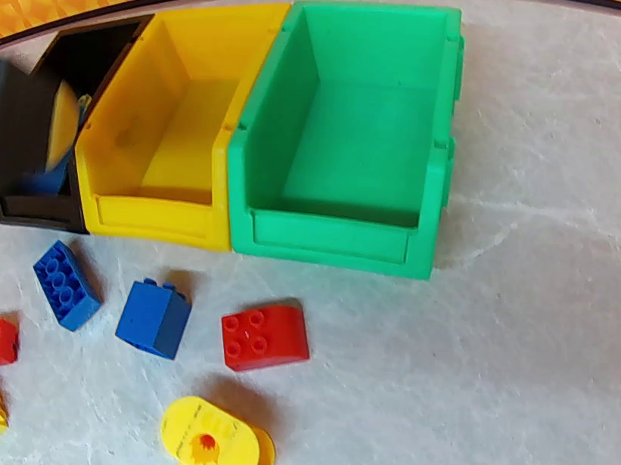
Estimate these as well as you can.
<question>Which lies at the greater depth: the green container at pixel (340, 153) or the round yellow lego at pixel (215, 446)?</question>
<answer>the green container</answer>
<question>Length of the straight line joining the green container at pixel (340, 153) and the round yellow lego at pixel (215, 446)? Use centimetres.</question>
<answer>21.5 centimetres</answer>
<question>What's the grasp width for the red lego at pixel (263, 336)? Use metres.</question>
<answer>0.034 metres</answer>
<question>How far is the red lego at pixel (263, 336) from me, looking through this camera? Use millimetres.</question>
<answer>290 millimetres</answer>
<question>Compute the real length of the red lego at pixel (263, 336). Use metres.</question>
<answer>0.050 metres</answer>
